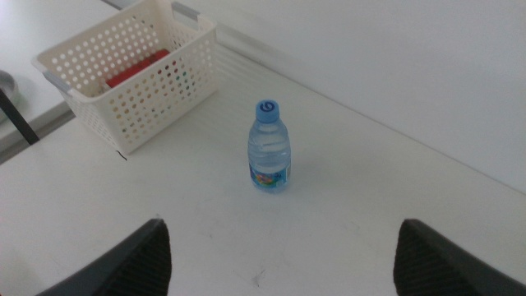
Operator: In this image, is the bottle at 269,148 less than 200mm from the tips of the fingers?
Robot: no
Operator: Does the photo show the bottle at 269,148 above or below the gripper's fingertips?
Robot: above
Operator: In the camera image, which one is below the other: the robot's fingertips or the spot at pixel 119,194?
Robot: the robot's fingertips
